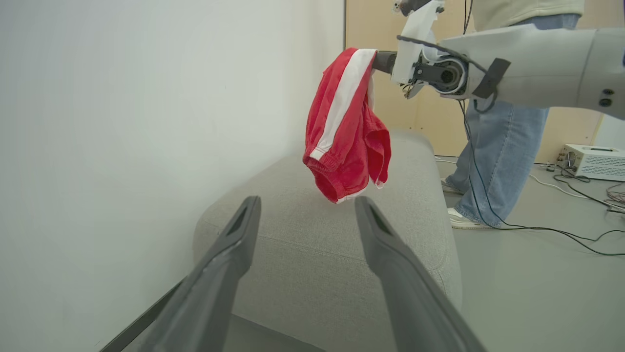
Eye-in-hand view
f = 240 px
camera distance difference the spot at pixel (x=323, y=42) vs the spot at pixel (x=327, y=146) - 104 centimeters
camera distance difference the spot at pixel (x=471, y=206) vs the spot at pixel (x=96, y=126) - 51 centimeters
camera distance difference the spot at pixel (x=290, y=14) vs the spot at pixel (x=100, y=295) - 51 centimeters
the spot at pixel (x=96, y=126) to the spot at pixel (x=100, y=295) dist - 40 centimeters
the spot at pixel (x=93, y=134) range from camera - 49 centimeters
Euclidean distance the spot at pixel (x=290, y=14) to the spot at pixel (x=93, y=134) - 95 centimeters
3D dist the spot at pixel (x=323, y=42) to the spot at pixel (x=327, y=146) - 132 centimeters
